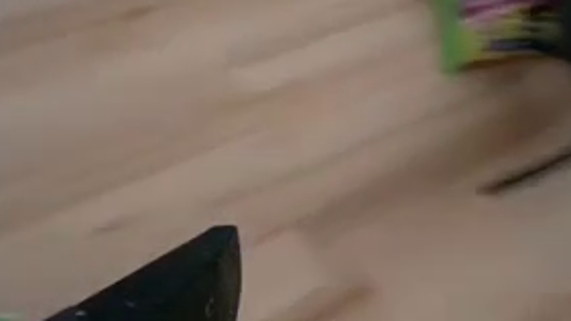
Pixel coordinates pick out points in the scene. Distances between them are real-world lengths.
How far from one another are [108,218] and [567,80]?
38.0 cm

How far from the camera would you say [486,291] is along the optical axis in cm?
43.6

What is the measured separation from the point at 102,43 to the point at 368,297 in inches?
9.55

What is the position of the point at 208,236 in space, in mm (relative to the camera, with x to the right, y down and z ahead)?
(-11, 11, 102)

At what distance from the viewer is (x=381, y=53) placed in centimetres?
50.2

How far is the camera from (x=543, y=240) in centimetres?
46.2

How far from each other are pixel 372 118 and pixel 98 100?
18.6cm

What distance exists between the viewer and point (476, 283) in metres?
0.437

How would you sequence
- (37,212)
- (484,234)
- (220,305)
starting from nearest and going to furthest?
(220,305) → (37,212) → (484,234)

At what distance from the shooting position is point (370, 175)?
1.493ft

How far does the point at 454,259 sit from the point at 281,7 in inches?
8.88

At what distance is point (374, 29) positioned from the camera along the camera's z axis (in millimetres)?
511

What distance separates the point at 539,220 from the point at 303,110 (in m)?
0.191

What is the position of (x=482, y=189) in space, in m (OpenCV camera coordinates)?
(0.145, 0.022, 0.469)

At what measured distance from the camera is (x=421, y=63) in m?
0.505

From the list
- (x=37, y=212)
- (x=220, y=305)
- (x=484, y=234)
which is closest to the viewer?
(x=220, y=305)

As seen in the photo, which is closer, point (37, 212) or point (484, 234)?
point (37, 212)

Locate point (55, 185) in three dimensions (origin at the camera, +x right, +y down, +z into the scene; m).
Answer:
(-0.133, 0.015, 0.409)

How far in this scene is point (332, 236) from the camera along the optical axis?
16.94 inches

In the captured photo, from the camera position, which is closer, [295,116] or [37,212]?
[37,212]

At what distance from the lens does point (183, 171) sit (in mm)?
429

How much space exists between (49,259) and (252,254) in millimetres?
115

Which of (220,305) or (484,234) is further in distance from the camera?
(484,234)
